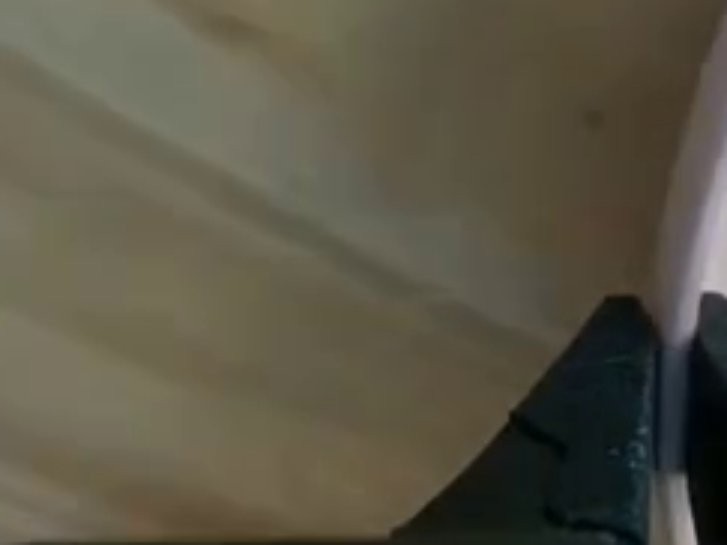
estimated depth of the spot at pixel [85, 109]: 11.6 centimeters
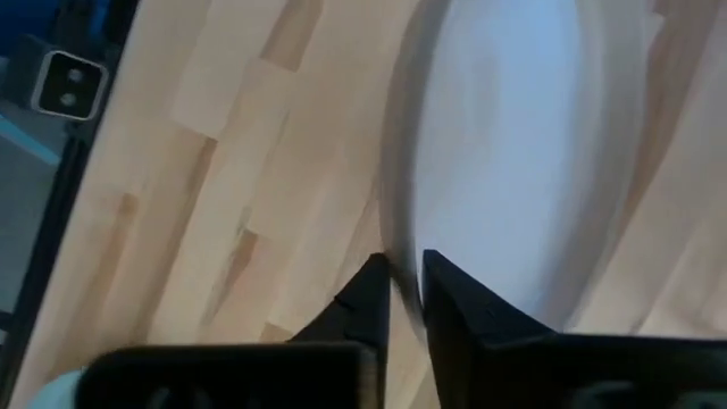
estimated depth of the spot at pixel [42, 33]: 24.2 centimeters
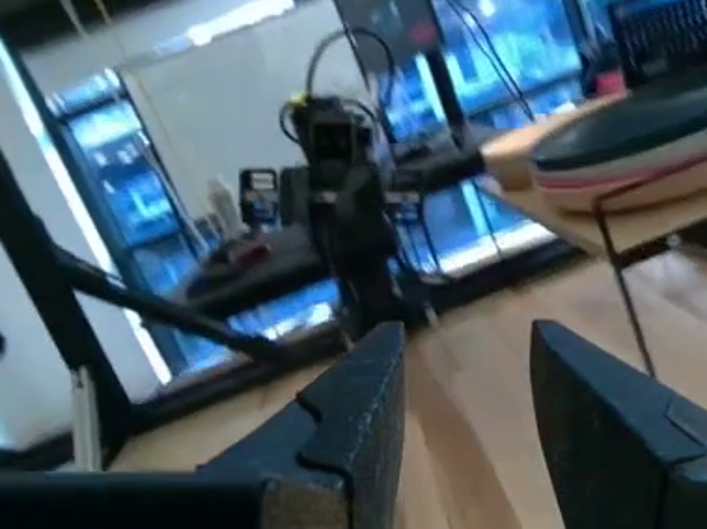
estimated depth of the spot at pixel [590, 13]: 342.1 centimeters
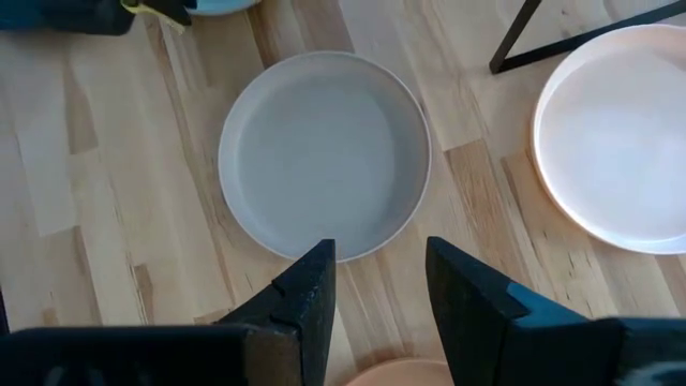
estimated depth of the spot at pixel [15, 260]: 34.1 centimeters
